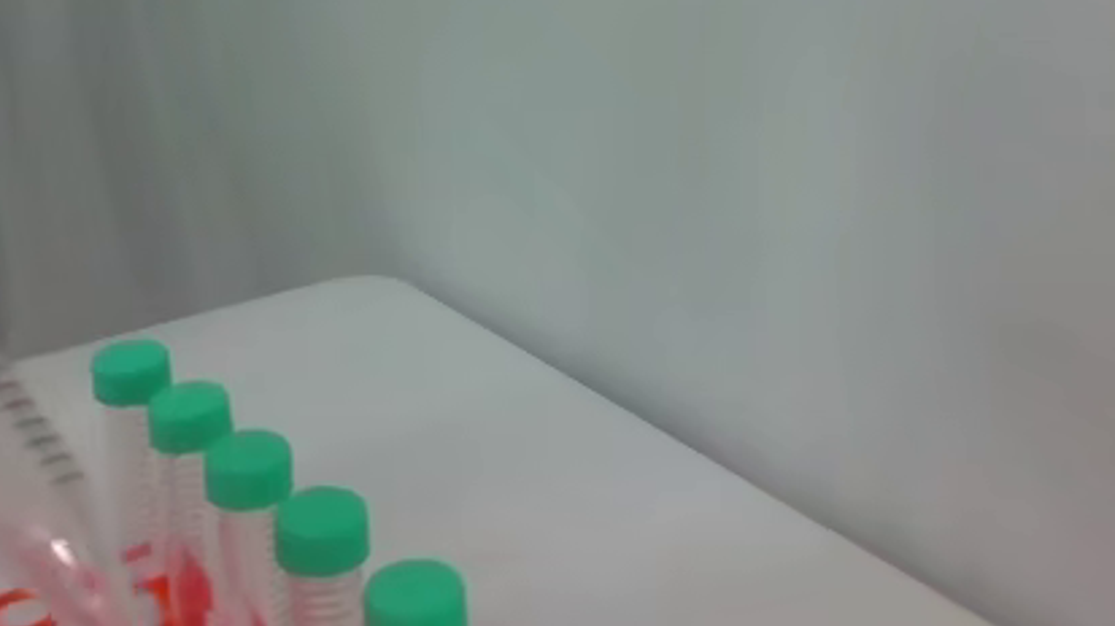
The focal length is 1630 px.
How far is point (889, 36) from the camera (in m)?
0.476
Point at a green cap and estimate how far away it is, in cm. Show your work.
Position in the image: (414, 597)
Edges: (365, 611), (465, 611)
Size in pixels = 465 - 365 = 100 px
Physical size ≈ 1.9 cm
Distance = focal length * physical size / size in pixels = 1630 * 1.9 / 100 = 31.0 cm
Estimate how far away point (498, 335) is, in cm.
66.2
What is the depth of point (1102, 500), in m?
0.443
